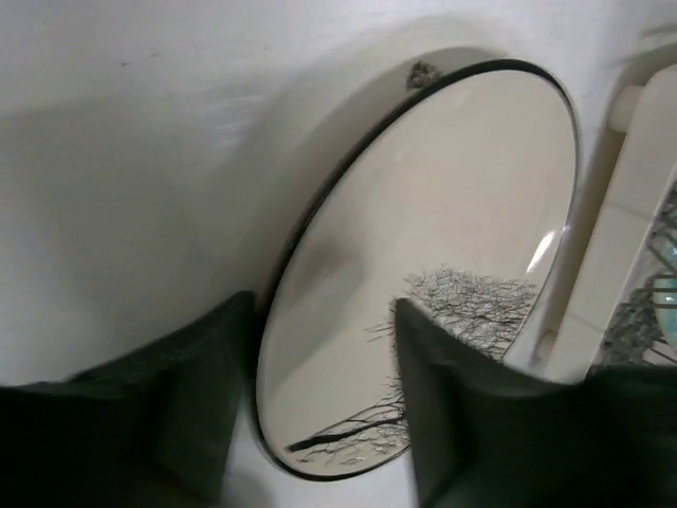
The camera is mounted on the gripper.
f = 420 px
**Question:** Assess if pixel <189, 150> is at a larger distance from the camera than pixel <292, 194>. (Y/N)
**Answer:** N

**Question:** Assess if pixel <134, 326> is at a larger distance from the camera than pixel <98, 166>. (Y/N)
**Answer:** Y

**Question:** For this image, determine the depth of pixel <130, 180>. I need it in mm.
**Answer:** 109 millimetres or so.

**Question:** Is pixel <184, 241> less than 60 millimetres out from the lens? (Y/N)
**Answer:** N

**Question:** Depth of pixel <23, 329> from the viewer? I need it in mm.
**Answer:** It's 108 millimetres away.

